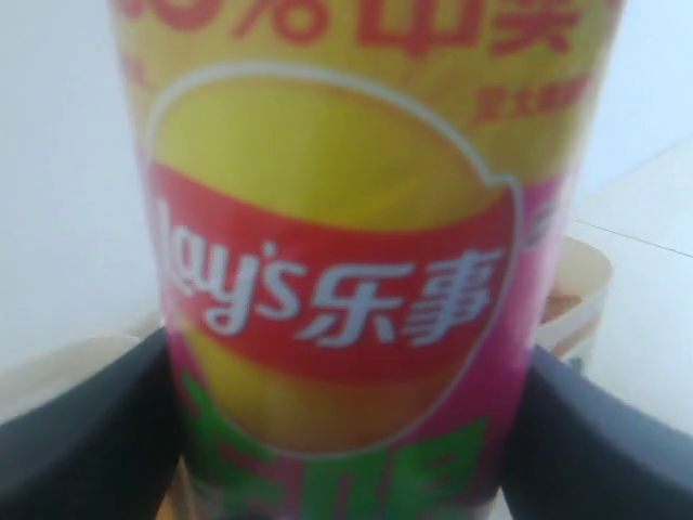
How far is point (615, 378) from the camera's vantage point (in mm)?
532

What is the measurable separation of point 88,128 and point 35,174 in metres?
0.043

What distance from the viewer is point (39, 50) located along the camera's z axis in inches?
12.05

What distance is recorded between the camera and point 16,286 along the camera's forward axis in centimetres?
34.8

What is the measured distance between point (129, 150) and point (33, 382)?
0.176m

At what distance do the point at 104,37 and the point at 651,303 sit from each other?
0.632m

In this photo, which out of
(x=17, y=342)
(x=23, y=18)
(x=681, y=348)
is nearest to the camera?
(x=23, y=18)

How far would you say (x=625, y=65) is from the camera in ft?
2.700

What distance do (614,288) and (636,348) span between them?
0.123m

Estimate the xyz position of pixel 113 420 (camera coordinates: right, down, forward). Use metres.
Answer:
(-0.035, 0.028, 0.080)

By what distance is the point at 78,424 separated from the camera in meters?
0.077

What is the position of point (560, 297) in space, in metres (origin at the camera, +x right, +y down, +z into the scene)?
(0.199, 0.057, 0.495)

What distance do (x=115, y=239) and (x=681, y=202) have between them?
88.7cm

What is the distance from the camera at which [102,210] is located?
369mm

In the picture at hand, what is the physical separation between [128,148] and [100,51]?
0.065 metres

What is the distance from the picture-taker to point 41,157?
33.1 cm

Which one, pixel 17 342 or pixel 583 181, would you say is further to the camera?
pixel 583 181

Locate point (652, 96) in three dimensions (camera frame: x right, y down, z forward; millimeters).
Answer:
(538, -242, 942)

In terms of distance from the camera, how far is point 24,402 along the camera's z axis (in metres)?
0.374

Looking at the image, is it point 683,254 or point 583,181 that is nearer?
point 683,254

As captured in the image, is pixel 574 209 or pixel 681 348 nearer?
pixel 681 348

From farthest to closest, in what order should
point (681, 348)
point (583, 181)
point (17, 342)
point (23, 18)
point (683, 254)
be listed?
point (583, 181)
point (683, 254)
point (681, 348)
point (17, 342)
point (23, 18)

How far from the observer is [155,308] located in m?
0.426
